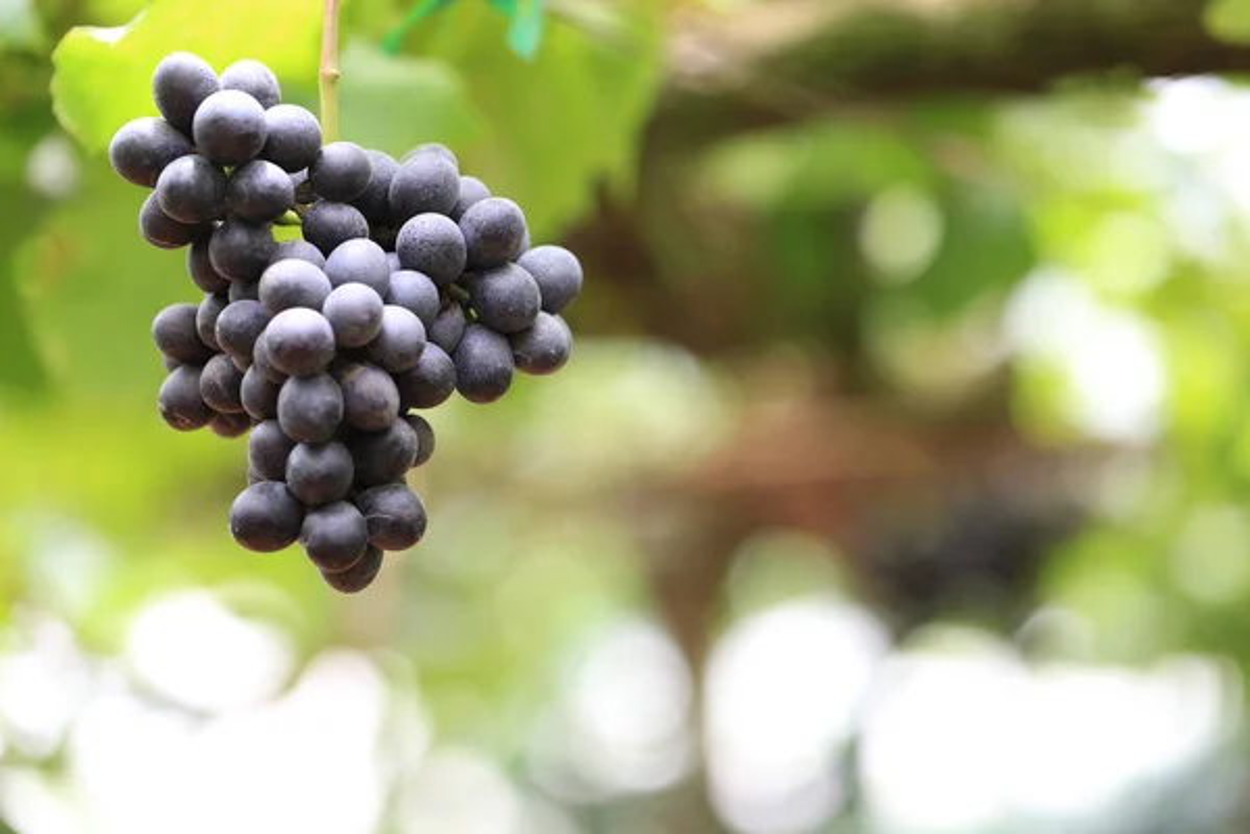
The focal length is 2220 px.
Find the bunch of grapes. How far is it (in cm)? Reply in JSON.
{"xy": [330, 307], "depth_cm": 59.7}
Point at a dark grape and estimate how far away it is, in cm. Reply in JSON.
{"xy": [182, 88], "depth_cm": 61.9}
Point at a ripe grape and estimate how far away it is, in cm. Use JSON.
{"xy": [146, 149], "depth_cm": 62.2}
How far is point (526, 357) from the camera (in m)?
0.644
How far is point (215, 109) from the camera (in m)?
0.608
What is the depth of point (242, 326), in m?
0.611
